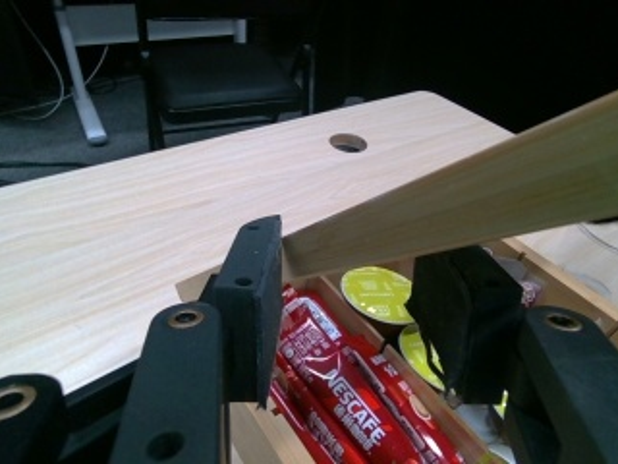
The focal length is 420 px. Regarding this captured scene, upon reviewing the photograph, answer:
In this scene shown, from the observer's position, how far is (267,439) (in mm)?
184

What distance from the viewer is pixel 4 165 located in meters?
1.476

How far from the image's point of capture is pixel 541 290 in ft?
0.949

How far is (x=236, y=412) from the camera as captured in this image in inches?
8.47

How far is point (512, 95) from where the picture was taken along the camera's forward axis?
1.215 m

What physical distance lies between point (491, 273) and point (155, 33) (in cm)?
202.0

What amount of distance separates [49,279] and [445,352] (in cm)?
33.8

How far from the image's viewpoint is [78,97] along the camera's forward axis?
1809mm

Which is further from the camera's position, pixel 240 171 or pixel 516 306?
pixel 240 171

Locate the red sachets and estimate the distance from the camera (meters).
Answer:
(344,406), 0.193 meters

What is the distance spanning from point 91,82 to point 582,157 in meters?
2.339

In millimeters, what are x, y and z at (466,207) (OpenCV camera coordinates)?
(23, -4, 61)

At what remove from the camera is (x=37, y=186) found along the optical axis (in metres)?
0.417

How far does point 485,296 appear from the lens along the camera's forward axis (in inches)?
2.88

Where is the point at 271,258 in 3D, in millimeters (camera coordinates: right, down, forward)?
(-8, 6, 90)

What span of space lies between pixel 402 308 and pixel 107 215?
0.958 ft

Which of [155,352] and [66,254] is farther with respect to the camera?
[66,254]

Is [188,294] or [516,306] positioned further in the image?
[188,294]
